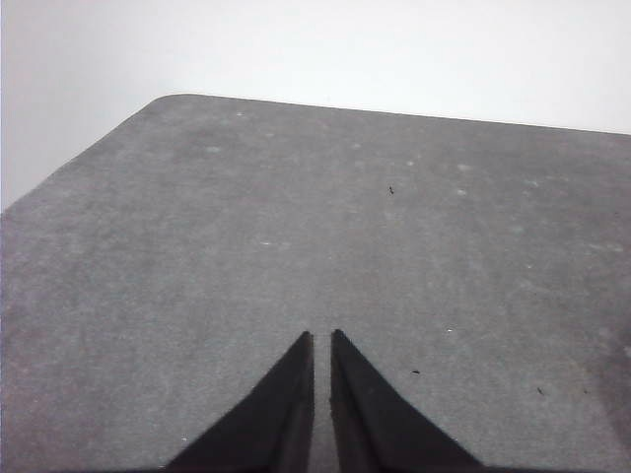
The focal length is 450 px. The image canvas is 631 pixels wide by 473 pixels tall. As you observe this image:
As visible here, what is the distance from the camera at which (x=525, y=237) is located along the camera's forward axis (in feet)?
1.361

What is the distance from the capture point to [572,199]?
1.610ft

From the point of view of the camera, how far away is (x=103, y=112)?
0.737 meters

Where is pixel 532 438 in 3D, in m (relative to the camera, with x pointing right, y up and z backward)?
(0.111, -0.107, -0.238)

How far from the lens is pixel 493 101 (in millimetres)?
693

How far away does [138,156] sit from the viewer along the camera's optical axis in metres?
0.512

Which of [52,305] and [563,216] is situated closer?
[52,305]

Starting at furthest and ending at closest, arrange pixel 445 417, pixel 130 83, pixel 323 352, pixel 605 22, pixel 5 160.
pixel 5 160 → pixel 130 83 → pixel 605 22 → pixel 323 352 → pixel 445 417

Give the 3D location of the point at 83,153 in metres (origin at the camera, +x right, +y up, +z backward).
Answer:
(-0.270, 0.095, -0.507)

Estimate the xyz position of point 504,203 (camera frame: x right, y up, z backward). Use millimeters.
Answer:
(191, 35, -472)

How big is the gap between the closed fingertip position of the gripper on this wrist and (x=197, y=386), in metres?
0.156

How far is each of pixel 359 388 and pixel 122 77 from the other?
29.55 inches

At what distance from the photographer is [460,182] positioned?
1.672ft

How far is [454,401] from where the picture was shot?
0.255m

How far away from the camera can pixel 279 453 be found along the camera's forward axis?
0.248 feet

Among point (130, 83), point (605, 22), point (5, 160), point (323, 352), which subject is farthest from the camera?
point (5, 160)

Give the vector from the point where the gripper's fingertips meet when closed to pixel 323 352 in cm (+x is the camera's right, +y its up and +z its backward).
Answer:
(0.0, -4.2, -15.6)

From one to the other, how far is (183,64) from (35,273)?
0.469 meters

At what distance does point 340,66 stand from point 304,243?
40.1cm

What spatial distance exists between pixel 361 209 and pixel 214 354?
221 mm

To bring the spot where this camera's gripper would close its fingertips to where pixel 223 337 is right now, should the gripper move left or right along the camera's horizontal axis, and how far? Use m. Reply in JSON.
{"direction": "left", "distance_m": 0.064}

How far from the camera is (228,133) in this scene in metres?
0.593

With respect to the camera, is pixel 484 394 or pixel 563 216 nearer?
pixel 484 394

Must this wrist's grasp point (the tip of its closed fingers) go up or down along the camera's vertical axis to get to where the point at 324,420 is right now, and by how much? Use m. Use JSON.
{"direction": "down", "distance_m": 0.069}

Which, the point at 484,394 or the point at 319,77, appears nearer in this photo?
the point at 484,394

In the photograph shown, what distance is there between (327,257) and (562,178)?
0.342 m

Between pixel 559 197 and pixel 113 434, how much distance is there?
474mm
